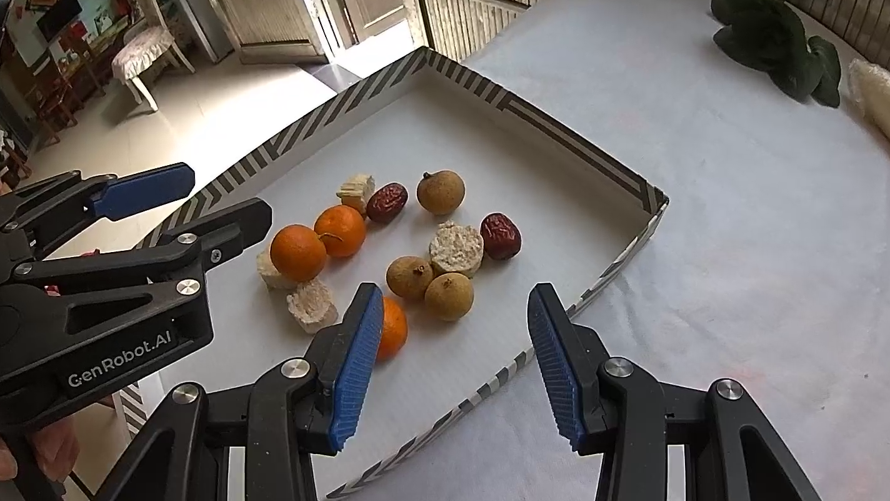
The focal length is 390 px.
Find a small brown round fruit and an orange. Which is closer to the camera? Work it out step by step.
Small brown round fruit: pixel (451, 293), depth ~ 18.3 cm
Orange: pixel (340, 227), depth ~ 21.4 cm
Compare the depths: 18.3 < 21.4
Answer: small brown round fruit
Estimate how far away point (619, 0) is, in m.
0.377
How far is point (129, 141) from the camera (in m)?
1.923
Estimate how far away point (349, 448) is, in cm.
16.0
